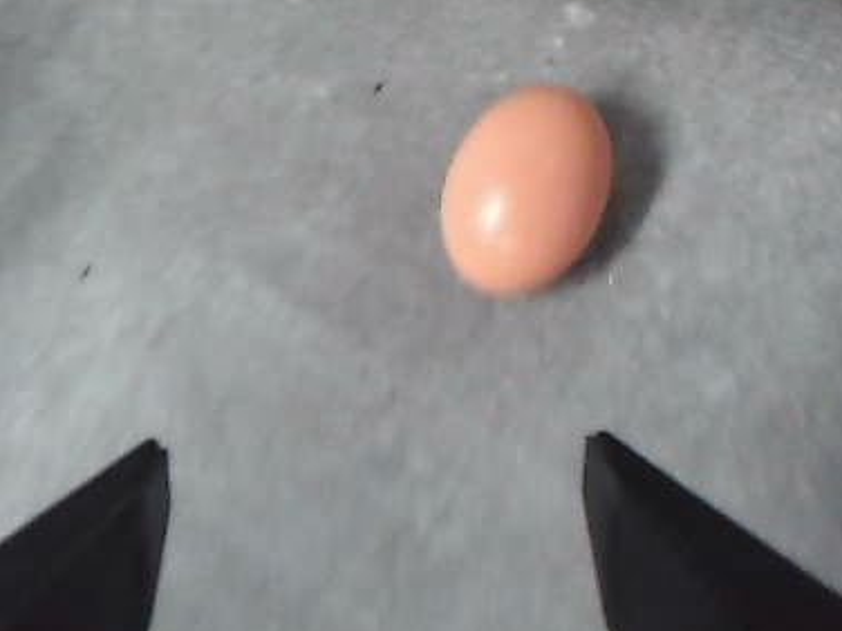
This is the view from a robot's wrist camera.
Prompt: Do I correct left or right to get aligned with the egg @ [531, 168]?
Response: right

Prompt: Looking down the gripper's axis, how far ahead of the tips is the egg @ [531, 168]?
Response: ~14.6 cm

